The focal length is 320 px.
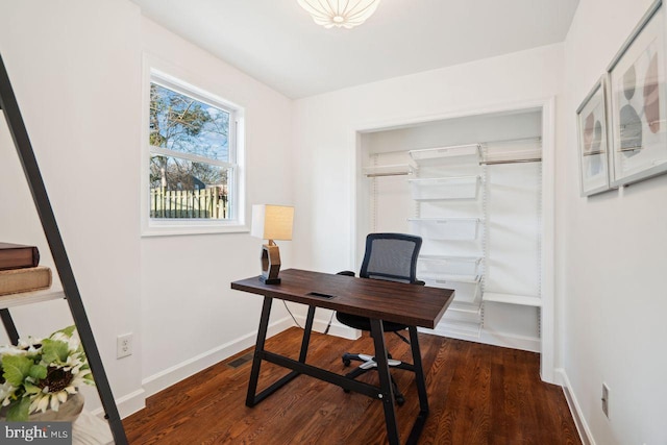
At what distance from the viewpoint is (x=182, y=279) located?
2312 mm

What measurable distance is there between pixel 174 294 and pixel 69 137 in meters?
1.16

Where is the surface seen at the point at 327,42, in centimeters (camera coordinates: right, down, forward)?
(-4, -133, 234)

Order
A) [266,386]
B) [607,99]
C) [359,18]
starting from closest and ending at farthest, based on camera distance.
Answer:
[607,99] < [359,18] < [266,386]

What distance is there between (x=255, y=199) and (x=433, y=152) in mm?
1684

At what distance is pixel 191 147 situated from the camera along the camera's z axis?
2498 millimetres

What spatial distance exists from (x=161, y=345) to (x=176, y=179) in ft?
3.90

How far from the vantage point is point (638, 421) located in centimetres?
110

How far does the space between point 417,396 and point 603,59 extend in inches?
83.7

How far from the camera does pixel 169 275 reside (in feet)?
7.29

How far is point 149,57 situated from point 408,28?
174 cm

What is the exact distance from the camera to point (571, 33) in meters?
2.08

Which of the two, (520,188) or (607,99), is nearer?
(607,99)

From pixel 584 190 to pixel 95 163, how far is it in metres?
2.70

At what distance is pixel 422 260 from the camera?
3053 mm

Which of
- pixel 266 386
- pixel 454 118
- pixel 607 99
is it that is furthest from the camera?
pixel 454 118

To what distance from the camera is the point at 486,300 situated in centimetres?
279

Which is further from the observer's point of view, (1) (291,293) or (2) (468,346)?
(2) (468,346)

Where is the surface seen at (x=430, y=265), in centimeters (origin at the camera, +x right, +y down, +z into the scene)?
(94, 41, 304)

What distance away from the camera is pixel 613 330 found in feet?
4.33

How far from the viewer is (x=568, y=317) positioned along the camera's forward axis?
2139 millimetres

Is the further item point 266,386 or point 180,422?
point 266,386

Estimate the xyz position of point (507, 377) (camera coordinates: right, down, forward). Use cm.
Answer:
(128, 114, 233)
